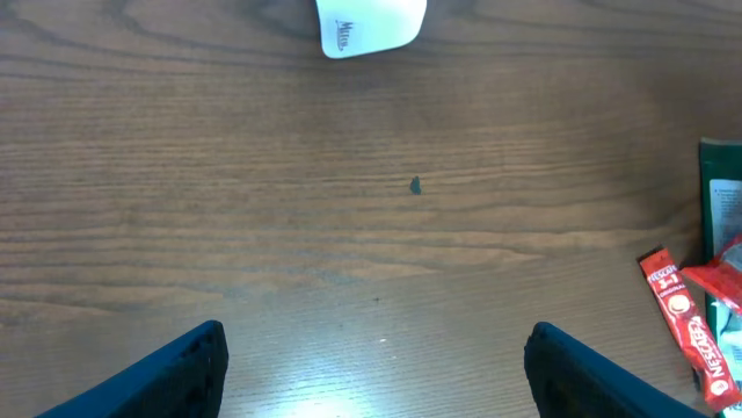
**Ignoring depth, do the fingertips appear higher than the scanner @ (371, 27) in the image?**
no

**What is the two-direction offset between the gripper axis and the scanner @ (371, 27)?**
2 millimeters to the left, 71 millimeters up

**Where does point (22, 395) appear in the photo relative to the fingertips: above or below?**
below

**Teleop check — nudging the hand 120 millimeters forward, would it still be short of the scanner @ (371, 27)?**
yes

